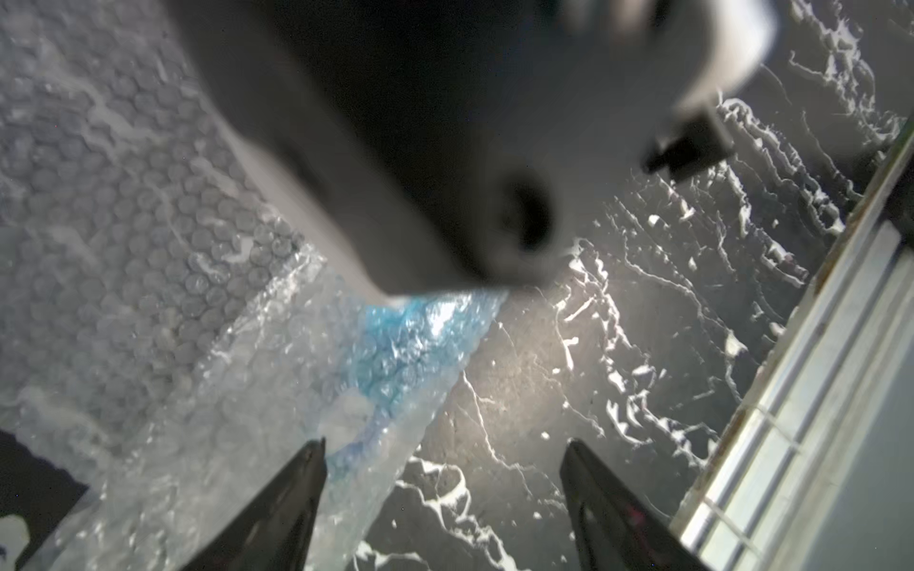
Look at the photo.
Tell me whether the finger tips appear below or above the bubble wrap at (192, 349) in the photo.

Below.

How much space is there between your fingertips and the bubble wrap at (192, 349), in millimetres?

Around 147 millimetres.

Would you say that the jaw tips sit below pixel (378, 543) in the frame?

No.

